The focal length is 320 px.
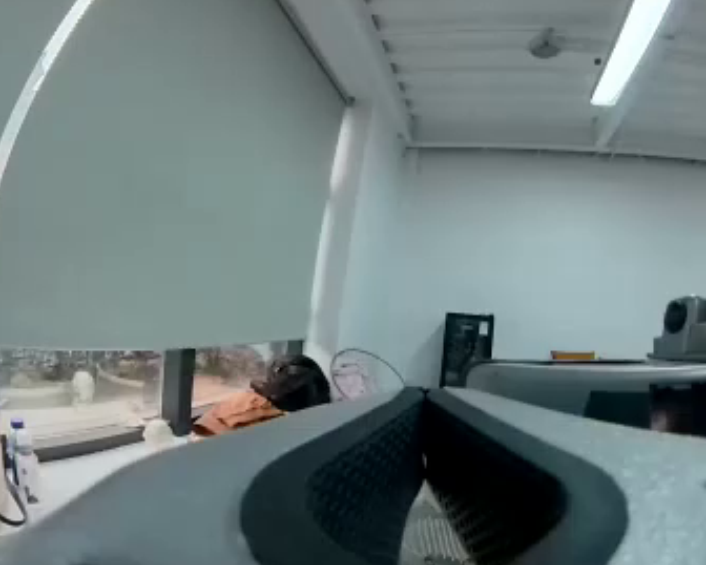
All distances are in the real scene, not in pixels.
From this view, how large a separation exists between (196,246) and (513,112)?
282.3 centimetres

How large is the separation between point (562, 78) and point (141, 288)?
295.4cm

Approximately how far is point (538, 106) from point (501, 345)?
224.4 centimetres

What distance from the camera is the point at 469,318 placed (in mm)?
2422

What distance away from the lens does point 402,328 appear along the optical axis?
9.905 ft

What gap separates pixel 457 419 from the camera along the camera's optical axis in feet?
0.317

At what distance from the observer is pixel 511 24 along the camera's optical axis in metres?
1.465

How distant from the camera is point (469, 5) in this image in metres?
1.420

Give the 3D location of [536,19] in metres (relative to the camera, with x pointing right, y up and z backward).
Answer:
(1.102, 1.658, -1.364)

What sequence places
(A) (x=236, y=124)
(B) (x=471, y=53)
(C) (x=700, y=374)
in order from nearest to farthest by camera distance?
(C) (x=700, y=374) → (A) (x=236, y=124) → (B) (x=471, y=53)

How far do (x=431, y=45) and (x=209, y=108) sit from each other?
1.663 m

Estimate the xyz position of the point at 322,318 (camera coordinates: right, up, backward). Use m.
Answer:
(-0.206, -0.241, -2.180)

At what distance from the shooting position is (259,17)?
4.176 ft

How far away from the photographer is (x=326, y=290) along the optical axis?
7.184 feet

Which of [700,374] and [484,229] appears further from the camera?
[484,229]

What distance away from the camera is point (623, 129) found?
2.148 meters

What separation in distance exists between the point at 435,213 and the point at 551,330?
1584 mm

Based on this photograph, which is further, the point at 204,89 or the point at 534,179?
the point at 534,179

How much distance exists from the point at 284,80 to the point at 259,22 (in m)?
0.350

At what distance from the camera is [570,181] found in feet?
8.335

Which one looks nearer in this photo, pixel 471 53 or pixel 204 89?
pixel 204 89

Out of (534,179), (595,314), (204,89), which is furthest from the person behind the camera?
(534,179)

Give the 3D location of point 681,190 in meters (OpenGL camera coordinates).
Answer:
(3.289, 0.840, -2.061)
